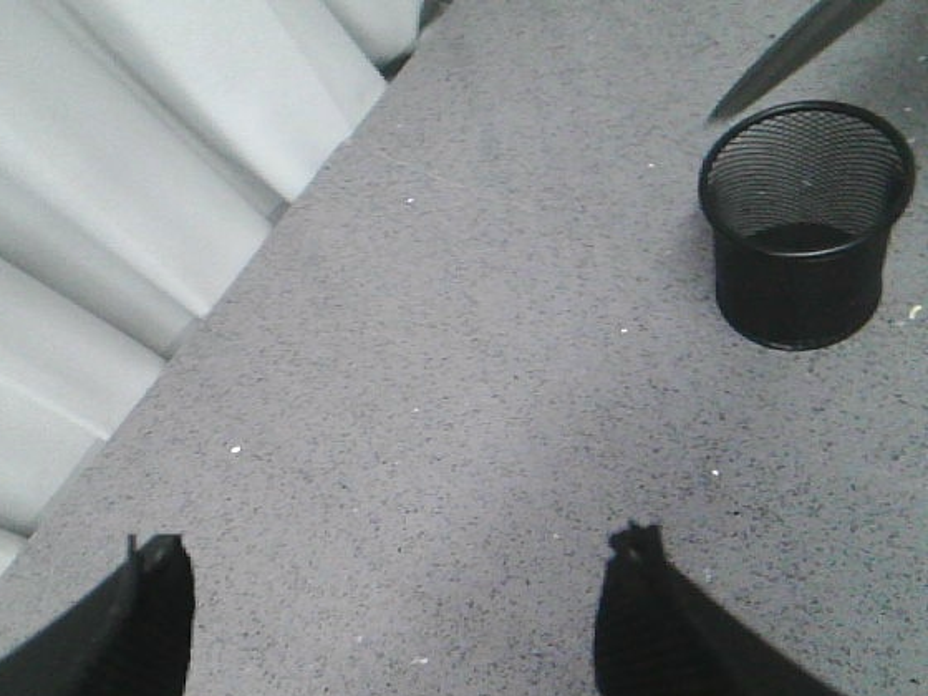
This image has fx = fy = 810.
### Would the gripper have to move left or right to meet the bucket seen at <806, 224>?
right

### fingertips to the bucket seen at <806, 224>, forward component along the tool axis only? [meters] Digits only.
0.356

